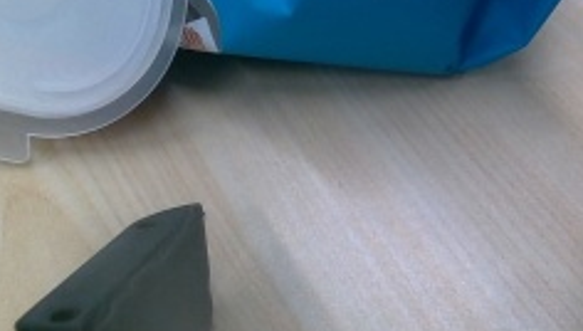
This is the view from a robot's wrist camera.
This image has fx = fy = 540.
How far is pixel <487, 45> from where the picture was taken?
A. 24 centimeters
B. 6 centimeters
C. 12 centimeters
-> C. 12 centimeters
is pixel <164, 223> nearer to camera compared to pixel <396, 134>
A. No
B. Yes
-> B. Yes
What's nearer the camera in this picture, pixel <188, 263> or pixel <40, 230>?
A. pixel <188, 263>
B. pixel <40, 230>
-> A. pixel <188, 263>
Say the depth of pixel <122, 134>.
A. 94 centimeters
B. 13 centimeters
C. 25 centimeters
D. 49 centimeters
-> B. 13 centimeters
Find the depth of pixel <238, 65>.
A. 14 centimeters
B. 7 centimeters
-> A. 14 centimeters
